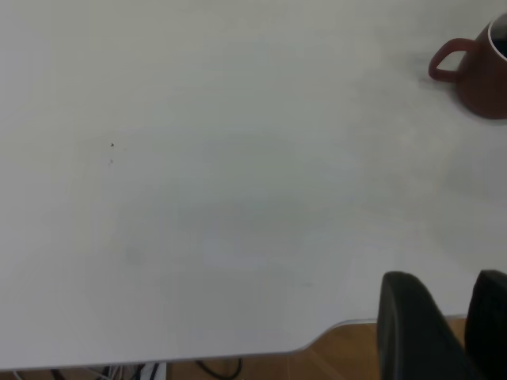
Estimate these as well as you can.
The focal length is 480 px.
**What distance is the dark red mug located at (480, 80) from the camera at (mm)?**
525 mm

